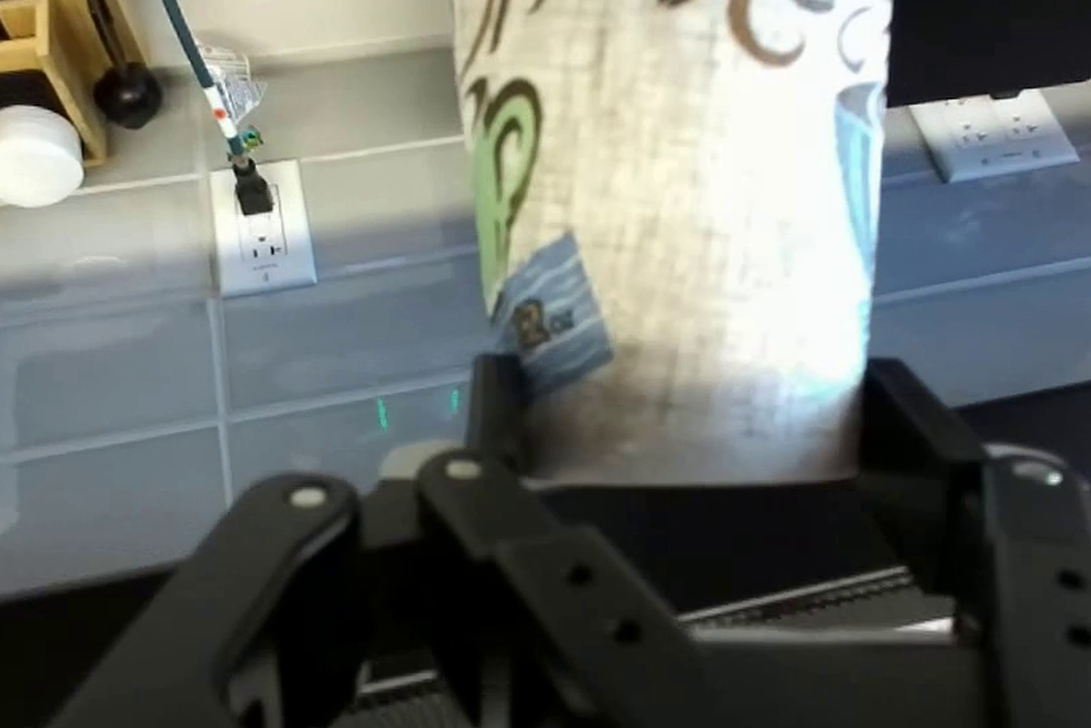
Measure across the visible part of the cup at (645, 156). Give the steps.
Actual size ≈ 6.3 cm
Opposite edges: (472, 156), (881, 156)
Size in pixels = 881 - 472 = 409 px
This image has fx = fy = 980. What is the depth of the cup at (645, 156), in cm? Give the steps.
Depth = focal length · actual size / size in pixels = 980 · 6.3 / 409 = 15.1 cm
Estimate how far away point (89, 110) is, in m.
0.71
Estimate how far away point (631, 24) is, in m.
0.14
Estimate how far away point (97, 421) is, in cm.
66.1
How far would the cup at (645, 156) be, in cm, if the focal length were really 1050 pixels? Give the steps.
Depth = focal length · actual size / size in pixels = 1050 · 6.3 / 409 = 16.2 cm
